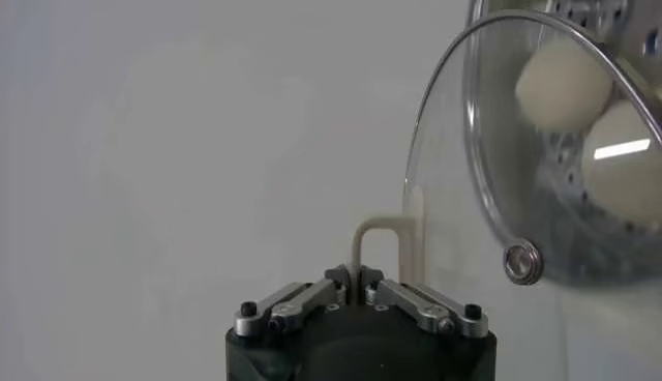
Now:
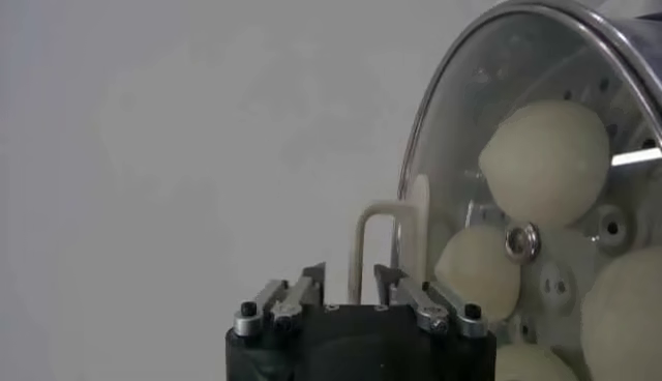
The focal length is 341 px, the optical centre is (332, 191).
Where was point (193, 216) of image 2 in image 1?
[249, 139]
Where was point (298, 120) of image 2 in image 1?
[339, 37]
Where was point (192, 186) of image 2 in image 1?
[245, 111]
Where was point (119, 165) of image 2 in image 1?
[175, 98]
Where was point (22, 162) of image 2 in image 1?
[89, 105]
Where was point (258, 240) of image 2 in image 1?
[313, 156]
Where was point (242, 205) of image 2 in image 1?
[294, 124]
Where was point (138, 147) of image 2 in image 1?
[190, 80]
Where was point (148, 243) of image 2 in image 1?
[210, 169]
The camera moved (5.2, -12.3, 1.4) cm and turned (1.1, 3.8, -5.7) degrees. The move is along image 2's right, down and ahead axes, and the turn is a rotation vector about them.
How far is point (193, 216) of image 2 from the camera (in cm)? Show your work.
In image 1: (249, 139)
Lens distortion: small
Corrected for the turn = (249, 139) rotated by (-1.1, -3.8, 5.7) degrees = (230, 136)
Shift in y = 136 - 216 = -80 px
Pixels from centre = 136 - 191 = -55 px
Depth = (focal length · move down - pixels from centre · move ahead) / shift = (341 · (-12.3) - (-55) · 1.4) / (-80) = (-4194.3 - (-77)) / (-80) = -4117.3 / (-80) = 51.5 cm
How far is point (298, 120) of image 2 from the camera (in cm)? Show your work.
In image 1: (339, 37)
Lens distortion: small
Corrected for the turn = (339, 37) rotated by (-1.1, -3.8, 5.7) degrees = (331, 45)
Shift in y = 45 - 120 = -75 px
Pixels from centre = 45 - 191 = -146 px
Depth = (focal length · move down - pixels from centre · move ahead) / shift = (341 · (-12.3) - (-146) · 1.4) / (-75) = (-4194.3 - (-204.4)) / (-75) = -3989.9 / (-75) = 53.2 cm
